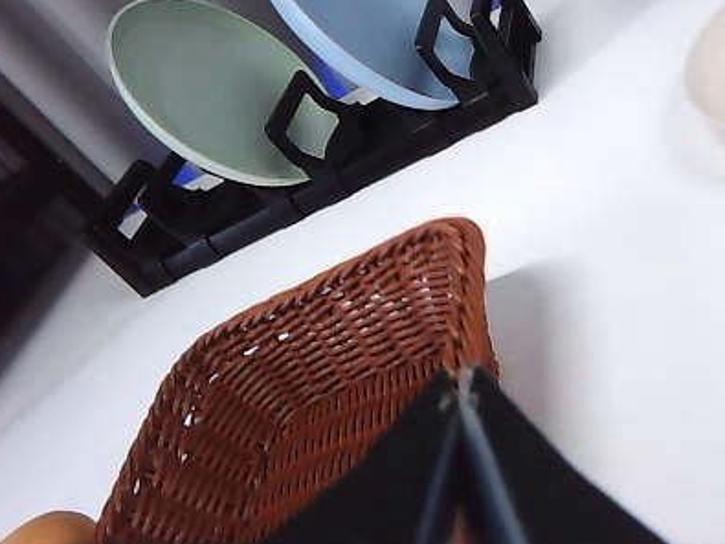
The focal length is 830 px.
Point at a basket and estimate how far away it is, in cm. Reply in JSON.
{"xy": [281, 397], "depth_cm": 44.0}
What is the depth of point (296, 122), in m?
0.70
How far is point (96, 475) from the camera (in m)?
0.55
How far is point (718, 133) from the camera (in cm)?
44.5
